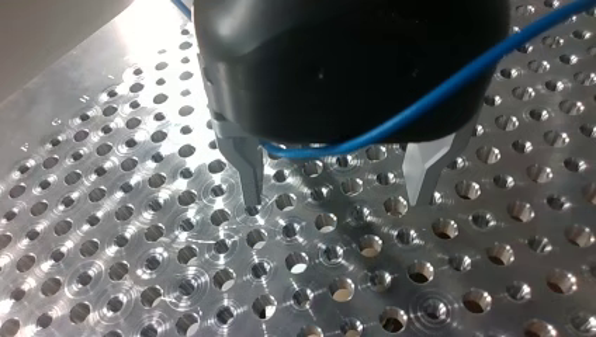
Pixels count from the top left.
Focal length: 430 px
How far is pixel (x=200, y=97) to pixel (x=554, y=87)? In centimetres, please.
About 17.1 cm
Say the depth of pixel (x=554, y=87). In centimetres, please.
About 19.2 cm
am i right that pixel (x=328, y=273) is further from camera than pixel (x=94, y=222)
No
Ranking pixel (x=388, y=261) and pixel (x=200, y=97) by distance from the camera, which comes out farther?
Pixel (x=200, y=97)
I need the actual distance from pixel (x=513, y=156) to pixel (x=361, y=191), not the on-screen one. In centimetres, please.
About 6.3 cm
Please compute the straight-line distance between pixel (x=328, y=273) and pixel (x=94, y=222). In centimetres, please.
About 10.7 cm
Pixel (x=513, y=156) — depth? In centimetres, please.
About 17.4 cm
Need depth of pixel (x=361, y=191) from the camera. In centimetres, please.
About 17.5 cm
